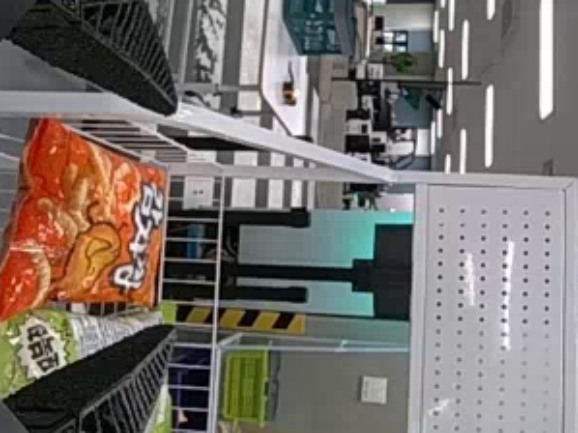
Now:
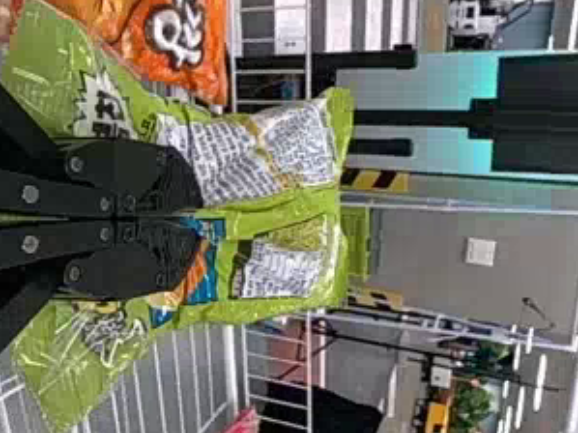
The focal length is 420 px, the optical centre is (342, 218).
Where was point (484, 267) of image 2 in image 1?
[377, 405]
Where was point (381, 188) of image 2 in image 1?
[280, 329]
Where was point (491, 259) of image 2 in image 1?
[384, 397]
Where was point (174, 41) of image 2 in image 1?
[126, 279]
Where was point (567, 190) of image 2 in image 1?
hidden
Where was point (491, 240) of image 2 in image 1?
[383, 378]
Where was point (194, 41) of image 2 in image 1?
[139, 276]
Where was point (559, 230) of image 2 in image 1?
hidden
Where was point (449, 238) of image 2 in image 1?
[345, 377]
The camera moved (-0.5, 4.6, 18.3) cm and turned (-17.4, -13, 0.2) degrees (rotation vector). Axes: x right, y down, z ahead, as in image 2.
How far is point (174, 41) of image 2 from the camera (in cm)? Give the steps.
Match in image 1: (126, 279)
Lens distortion: small
Corrected for the turn = (126, 279) rotated by (17.4, 13, -0.2) degrees = (236, 151)
Disparity in y = 151 − 41 = 110 px
Pixels from centre = 151 − 218 = -67 px
Depth = (focal length × move down − pixels from centre × move ahead) ÷ disparity = (420 × 4.6 − (-67) × 18.3) ÷ 110 = (1932 − (-1226.1)) ÷ 110 = 3158.1 ÷ 110 = 28.7 cm
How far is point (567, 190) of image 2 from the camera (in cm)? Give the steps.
Match in image 1: hidden, so can't triangulate
Depth by eye ≈ 186.3 cm
